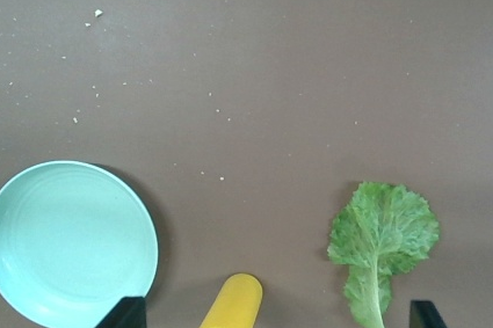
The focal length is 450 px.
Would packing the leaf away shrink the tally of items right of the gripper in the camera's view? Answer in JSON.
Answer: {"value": "yes"}
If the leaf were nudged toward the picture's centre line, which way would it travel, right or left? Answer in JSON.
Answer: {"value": "left"}
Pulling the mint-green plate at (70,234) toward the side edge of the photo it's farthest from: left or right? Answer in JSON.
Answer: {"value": "right"}
